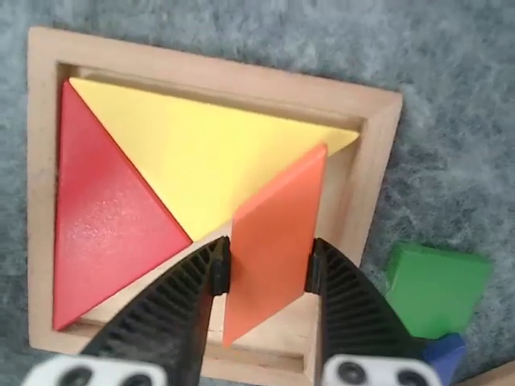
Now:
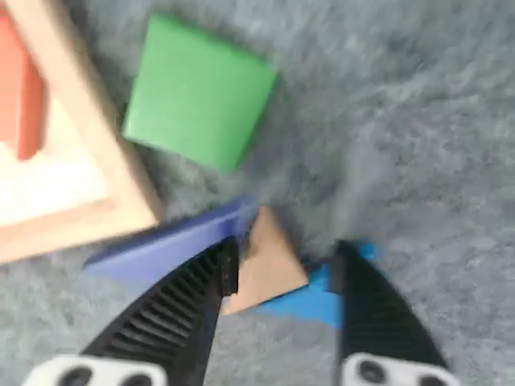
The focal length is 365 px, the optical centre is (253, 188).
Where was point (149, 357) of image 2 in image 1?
on the gripper
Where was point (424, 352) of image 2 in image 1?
on the gripper
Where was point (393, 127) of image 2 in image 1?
out of view
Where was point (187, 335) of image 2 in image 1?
on the gripper
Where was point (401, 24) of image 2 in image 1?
out of view
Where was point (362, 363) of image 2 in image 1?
on the gripper
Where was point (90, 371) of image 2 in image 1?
on the gripper
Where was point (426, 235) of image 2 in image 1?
out of view
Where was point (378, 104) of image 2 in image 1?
out of view
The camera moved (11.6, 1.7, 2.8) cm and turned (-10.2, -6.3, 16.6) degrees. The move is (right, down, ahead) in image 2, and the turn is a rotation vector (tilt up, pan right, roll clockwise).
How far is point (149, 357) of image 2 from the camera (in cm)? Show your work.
Match in image 1: it moves with the camera, so can't triangulate
Depth ≈ 7.8 cm
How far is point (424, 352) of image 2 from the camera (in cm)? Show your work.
Match in image 1: it moves with the camera, so can't triangulate
Depth ≈ 8.0 cm
